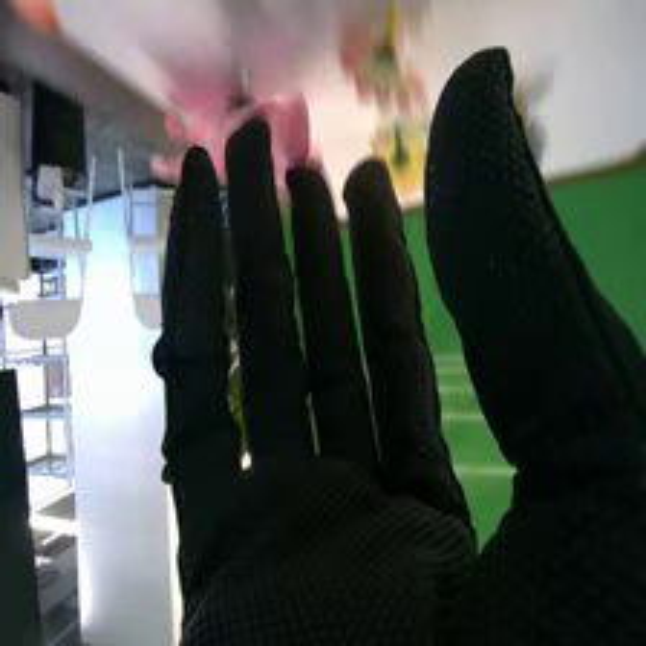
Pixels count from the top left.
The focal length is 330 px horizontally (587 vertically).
(1) Give me the depth of the spot at (350, 44). (Unit: centimeters) No need to be exact.
Solution: 14
(2) Give me the range from the camera to the spot at (376, 50). (Unit: centimeters) No need to be exact.
Solution: 13
(3) Now determine: the spot at (243, 82) or the spot at (142, 344), which is farther from the camera?
Solution: spot at (142, 344)
(4) Depth of the spot at (223, 56) from the viewer (centimeters)? No need to be exact.
Solution: 14
(5) Out of the spot at (258, 50) and the spot at (148, 324), which one is the farther away?
Solution: spot at (148, 324)
